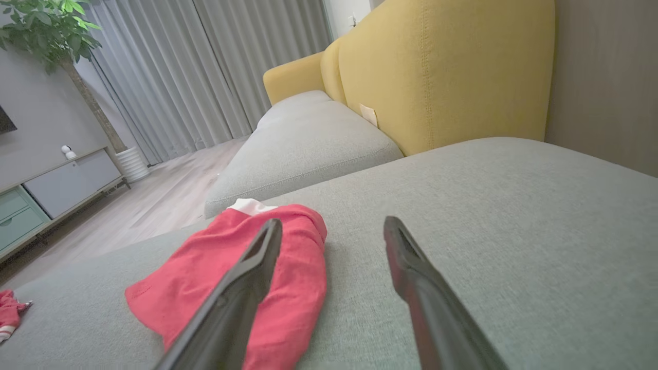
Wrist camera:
> Of the two, pixel <559, 78> and pixel <71, 196>, which is closest to the camera?
pixel <559, 78>
> How much distance separates the camera from pixel <61, 121>, in feet?
8.2 feet
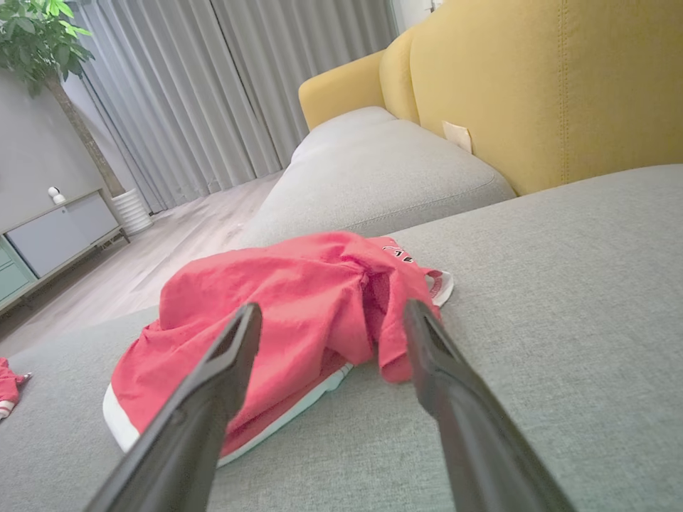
> Of the two, pixel <65, 209> and pixel <567, 209>, which is closest to the camera?
pixel <567, 209>
> How much distance separates the camera from pixel <227, 28>, in feet?
10.8 feet
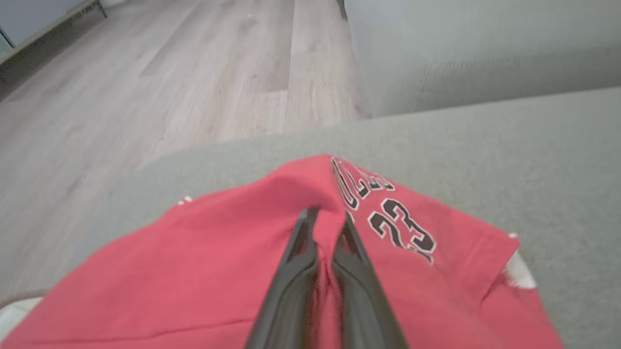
> Of the two, pixel <504, 275> and pixel <67, 215>, which is closest to the camera?
pixel <504, 275>
> How much distance separates the camera from pixel <359, 89>, in feet?
3.5 feet
